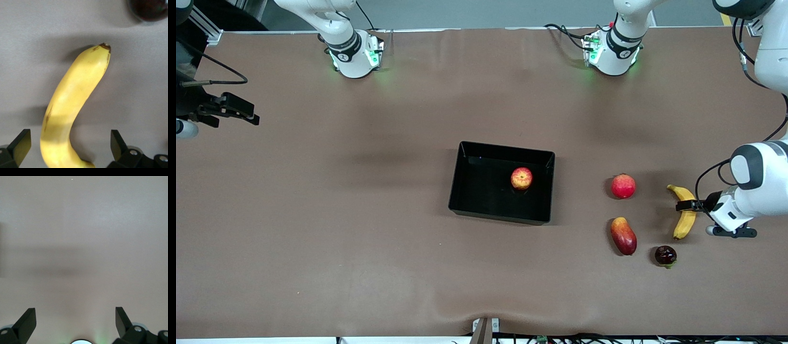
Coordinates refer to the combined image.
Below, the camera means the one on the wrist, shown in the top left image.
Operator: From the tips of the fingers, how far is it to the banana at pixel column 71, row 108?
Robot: 3.9 cm.
